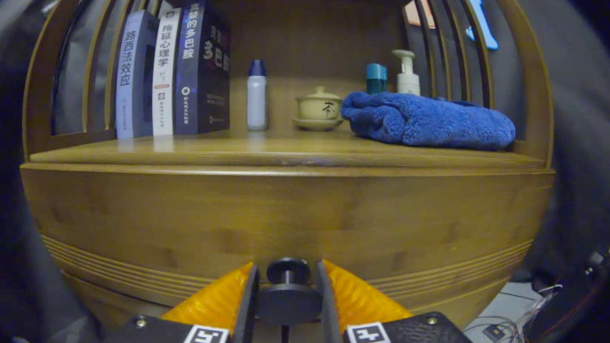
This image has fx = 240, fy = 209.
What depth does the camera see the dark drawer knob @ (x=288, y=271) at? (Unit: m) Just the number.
0.130

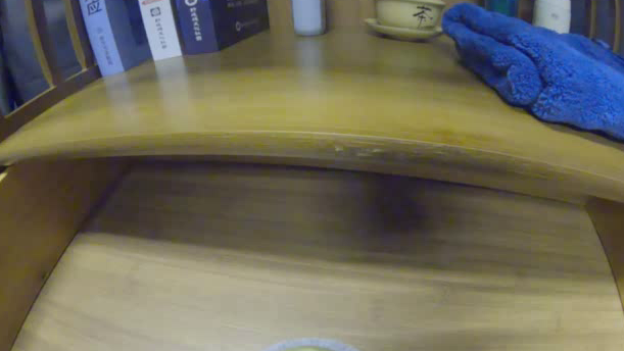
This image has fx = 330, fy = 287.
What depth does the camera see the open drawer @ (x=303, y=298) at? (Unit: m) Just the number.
0.194

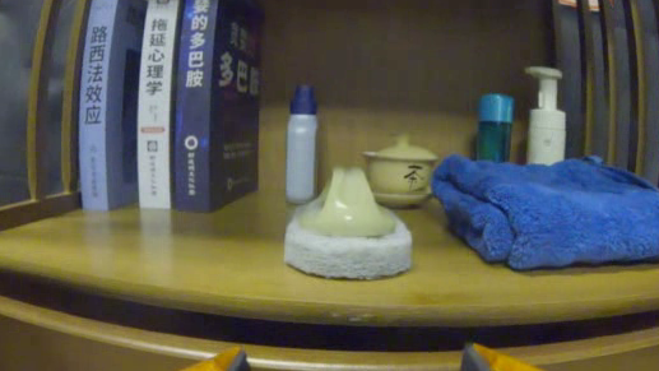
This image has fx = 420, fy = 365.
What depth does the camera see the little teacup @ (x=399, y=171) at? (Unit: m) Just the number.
0.406

